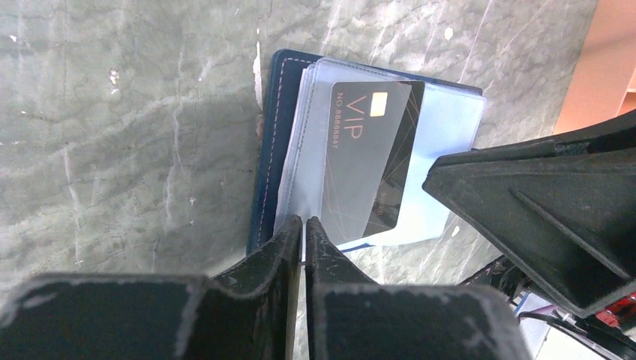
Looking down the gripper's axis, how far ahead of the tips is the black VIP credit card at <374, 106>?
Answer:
Approximately 0.039 meters.
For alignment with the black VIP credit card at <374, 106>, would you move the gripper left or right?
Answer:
Easy: right.
